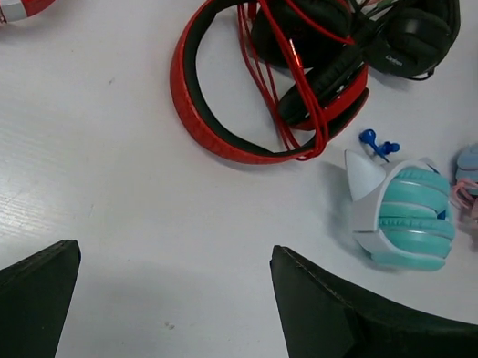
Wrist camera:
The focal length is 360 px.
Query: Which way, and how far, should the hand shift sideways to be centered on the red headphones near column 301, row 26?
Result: Maybe 103 mm to the right.
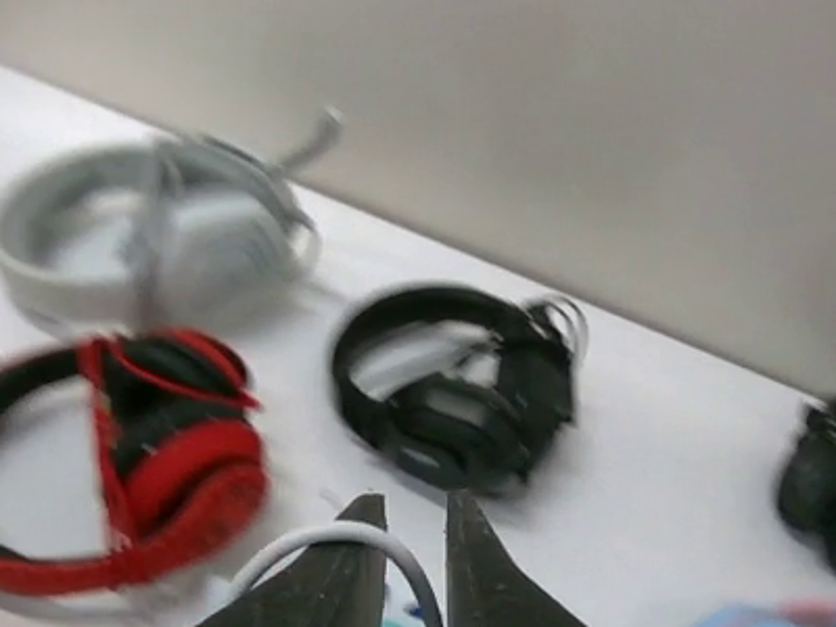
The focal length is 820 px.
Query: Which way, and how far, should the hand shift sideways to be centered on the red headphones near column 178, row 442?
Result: Maybe 129 mm to the left.
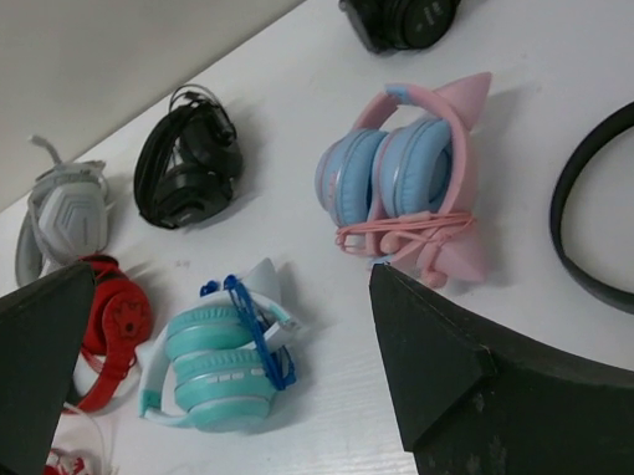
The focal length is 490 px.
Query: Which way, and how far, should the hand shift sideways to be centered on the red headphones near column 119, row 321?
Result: Maybe 131 mm to the left.
